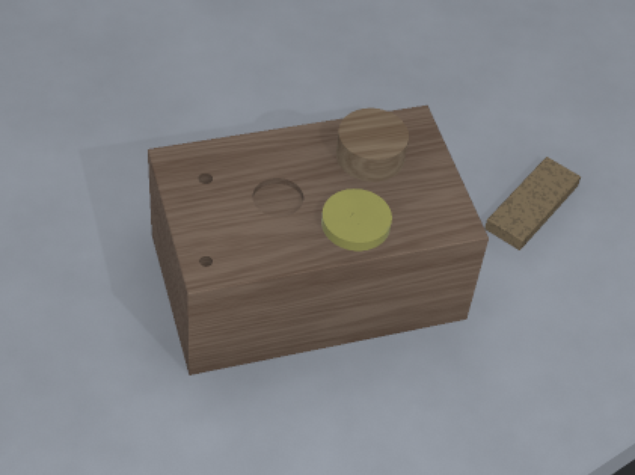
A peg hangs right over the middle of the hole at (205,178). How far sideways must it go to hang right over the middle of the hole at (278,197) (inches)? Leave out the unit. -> 1.6
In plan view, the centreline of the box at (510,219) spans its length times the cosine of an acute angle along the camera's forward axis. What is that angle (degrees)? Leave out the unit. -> 33
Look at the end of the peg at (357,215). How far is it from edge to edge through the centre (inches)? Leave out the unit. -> 1.4
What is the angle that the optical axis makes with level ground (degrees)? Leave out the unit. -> 51
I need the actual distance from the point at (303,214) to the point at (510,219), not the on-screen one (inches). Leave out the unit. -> 5.9
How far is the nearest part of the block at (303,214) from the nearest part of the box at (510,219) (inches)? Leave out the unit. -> 1.3
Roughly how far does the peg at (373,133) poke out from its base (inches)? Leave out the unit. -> 0.7
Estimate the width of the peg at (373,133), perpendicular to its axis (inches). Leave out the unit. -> 1.5
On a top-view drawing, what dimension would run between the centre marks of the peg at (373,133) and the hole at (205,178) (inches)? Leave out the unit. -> 3.5
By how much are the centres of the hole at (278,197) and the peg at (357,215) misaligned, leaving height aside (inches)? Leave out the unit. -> 1.7
